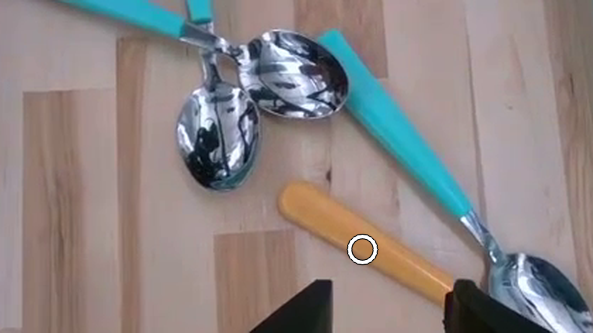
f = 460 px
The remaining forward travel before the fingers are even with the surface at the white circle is 10 centimeters.
